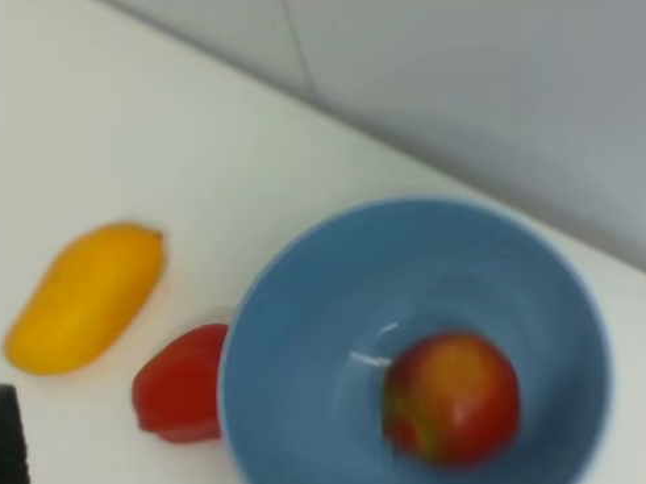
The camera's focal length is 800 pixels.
1. What depth does the camera see the bowl located at (304, 321) at? [centimeters] A rough figure will do. Just the number.
47
2. Measure the bowl located at (304, 321) to pixel (470, 307), straight line. [centimeters] A rough figure will do. Just the number.
10
3. Depth-wise, which is further back, pixel (470, 307) or pixel (142, 0)?
pixel (142, 0)
4. What's the depth of pixel (621, 457) in this frame? [centimeters] A rough figure will do. Just the number.
45
5. How far into the scene is pixel (176, 361), counting from the camera? [centimeters] A rough figure will do. Just the number.
48
6. Which is farther from the spot the photo was taken from, pixel (546, 309) or pixel (109, 307)?
pixel (109, 307)
